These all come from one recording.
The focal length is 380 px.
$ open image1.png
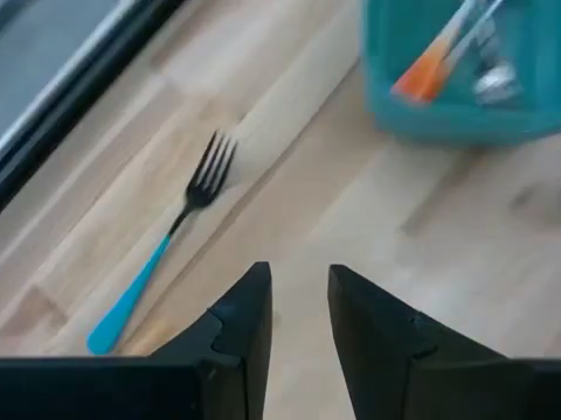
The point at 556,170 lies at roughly 9.9 inches from the camera.
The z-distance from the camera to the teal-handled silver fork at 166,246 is 10.4 inches.
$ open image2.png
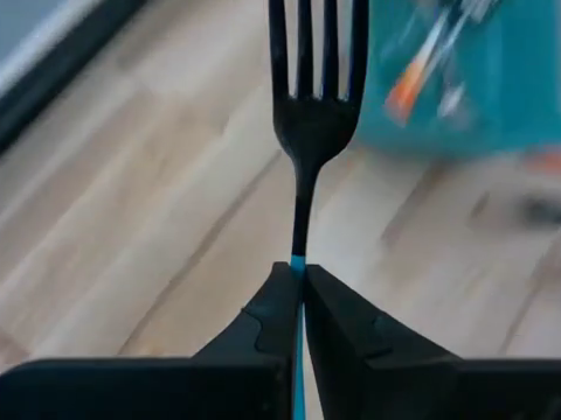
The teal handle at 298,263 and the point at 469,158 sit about 9.1 inches from each other.
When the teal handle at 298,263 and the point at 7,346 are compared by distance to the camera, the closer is the teal handle at 298,263.
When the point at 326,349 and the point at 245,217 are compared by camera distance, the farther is the point at 245,217.
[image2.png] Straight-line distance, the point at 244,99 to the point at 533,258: 9.5 inches.
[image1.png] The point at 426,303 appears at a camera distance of 9.7 inches.
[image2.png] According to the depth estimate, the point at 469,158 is 11.2 inches from the camera.
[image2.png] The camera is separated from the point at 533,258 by 11.2 inches.
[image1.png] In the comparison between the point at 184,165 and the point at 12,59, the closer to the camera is the point at 184,165.
